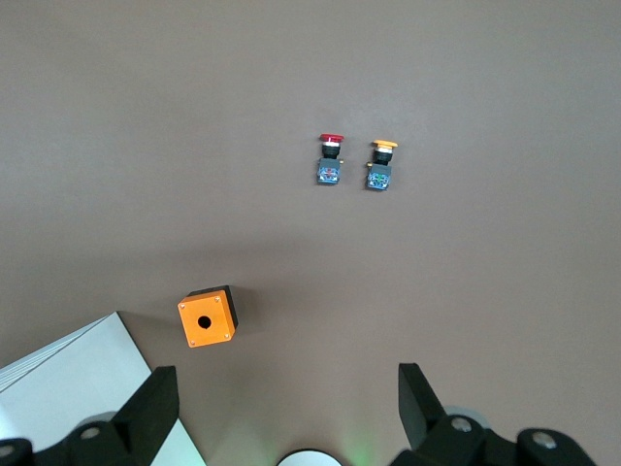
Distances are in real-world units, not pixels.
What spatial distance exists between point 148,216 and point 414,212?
455 mm

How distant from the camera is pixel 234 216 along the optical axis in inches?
25.30

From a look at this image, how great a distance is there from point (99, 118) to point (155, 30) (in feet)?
0.561

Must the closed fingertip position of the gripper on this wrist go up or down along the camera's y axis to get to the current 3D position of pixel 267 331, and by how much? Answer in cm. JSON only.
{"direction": "down", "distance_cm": 11.5}

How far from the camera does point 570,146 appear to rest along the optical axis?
2.021 feet

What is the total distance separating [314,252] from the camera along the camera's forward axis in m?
0.651

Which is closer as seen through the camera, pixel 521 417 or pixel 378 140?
pixel 378 140

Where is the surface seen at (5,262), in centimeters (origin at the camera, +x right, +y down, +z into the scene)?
(-54.4, 5.0, 65.8)

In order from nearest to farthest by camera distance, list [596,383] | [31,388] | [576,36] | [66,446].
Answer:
[66,446]
[31,388]
[576,36]
[596,383]

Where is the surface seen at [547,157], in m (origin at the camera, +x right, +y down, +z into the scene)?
(0.391, -0.128, 0.620)

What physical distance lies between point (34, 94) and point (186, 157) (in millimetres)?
268

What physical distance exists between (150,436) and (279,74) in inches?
22.81

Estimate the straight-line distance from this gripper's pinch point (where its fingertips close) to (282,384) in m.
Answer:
0.573

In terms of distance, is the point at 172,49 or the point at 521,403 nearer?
the point at 172,49

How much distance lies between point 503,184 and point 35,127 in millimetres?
790

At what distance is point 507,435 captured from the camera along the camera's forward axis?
705mm

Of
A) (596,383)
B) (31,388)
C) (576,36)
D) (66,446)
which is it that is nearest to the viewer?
(66,446)

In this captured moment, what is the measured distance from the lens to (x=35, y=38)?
59.9 centimetres

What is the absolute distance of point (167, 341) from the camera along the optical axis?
26.70 inches

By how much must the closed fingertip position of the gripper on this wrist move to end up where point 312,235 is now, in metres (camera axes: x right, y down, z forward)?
(0.011, -0.058, 0.483)

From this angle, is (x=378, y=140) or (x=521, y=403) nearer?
(x=378, y=140)

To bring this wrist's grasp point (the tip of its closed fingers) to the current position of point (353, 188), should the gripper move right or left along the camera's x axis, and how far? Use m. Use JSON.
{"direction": "right", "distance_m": 0.080}

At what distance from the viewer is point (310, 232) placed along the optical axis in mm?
646

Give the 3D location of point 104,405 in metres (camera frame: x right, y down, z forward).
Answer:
(-0.304, 0.249, 0.542)

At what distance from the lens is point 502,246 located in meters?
0.645

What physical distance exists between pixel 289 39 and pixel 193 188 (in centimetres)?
28.9

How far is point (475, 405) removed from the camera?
0.695m
